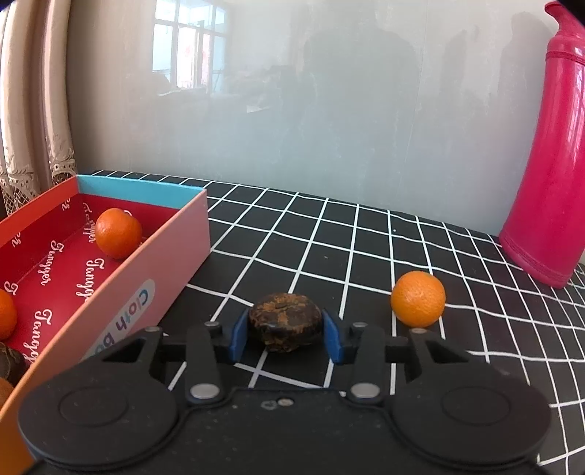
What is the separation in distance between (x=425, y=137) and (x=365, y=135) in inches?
3.18

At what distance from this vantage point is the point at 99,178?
0.212m

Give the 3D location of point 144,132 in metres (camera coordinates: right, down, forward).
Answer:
(-0.249, -0.204, 0.397)

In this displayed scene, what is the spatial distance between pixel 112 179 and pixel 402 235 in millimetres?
301

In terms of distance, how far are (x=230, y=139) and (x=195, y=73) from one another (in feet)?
0.401

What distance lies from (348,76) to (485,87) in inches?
7.44

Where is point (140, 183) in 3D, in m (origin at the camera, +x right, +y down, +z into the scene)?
(-0.124, -0.056, 0.204)

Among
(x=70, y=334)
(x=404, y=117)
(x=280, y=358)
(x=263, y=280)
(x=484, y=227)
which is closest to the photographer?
(x=70, y=334)

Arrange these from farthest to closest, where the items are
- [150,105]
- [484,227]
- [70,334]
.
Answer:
[150,105], [484,227], [70,334]

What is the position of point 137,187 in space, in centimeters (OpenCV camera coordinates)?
(-12.9, -5.3, 20.7)

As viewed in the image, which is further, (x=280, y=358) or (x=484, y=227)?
(x=484, y=227)

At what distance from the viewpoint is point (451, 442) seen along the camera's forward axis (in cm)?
3.5

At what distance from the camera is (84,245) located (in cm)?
21.2

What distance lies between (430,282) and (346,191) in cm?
23.1

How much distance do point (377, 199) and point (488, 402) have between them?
1.136 feet

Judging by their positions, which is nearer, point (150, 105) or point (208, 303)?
point (208, 303)

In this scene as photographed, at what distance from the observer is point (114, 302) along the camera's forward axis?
0.110 metres

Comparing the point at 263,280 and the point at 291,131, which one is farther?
the point at 291,131

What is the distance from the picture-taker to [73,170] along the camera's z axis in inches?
16.26

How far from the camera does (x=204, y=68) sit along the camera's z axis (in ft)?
1.052

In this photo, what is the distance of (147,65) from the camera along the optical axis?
1.078 ft

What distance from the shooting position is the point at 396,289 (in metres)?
0.172

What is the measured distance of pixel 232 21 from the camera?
0.896ft
